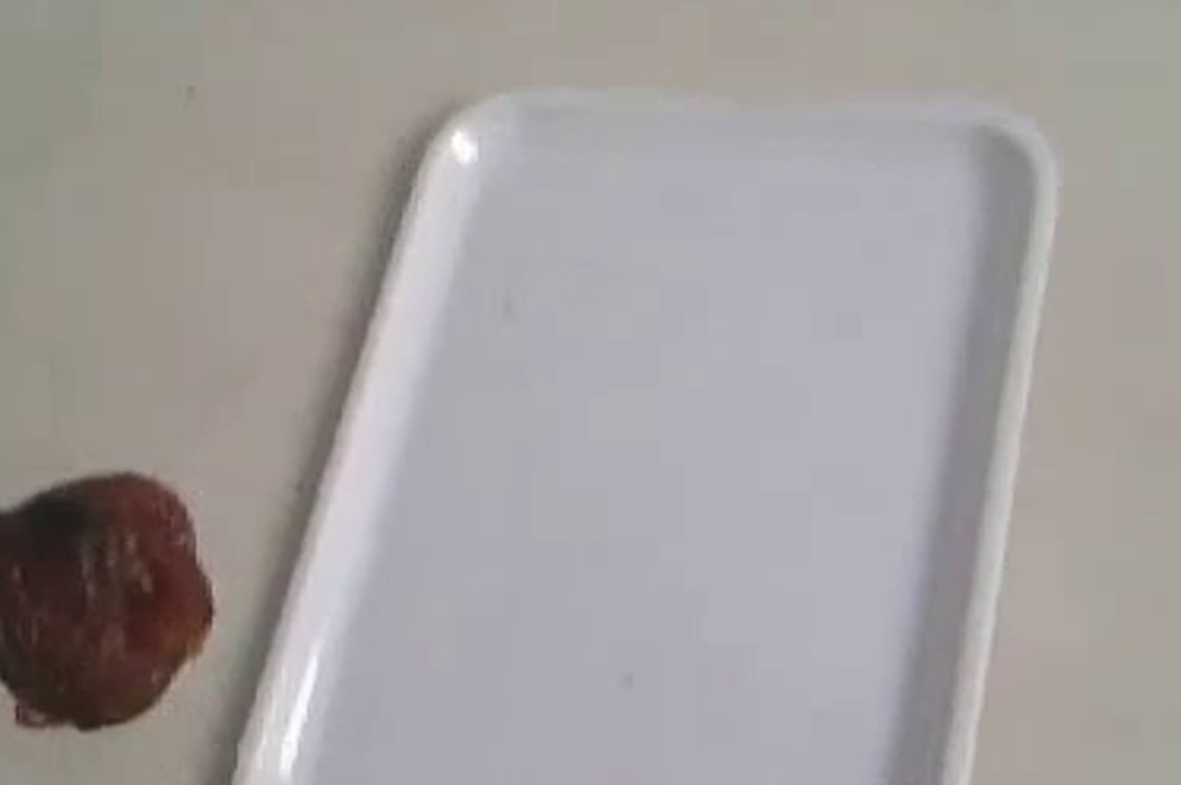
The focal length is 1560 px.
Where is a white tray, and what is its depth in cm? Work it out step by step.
Pixel: (644, 580)
Edge pixels: (343, 423), (996, 589)
Size in pixels = √((996 - 343)² + (589 - 423)²) = 674 px
True size ≈ 19.7 cm
Distance = focal length · true size / size in pixels = 1560 · 19.7 / 674 = 45.6 cm
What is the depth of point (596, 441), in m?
0.455
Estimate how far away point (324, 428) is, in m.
0.486
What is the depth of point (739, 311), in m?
0.458
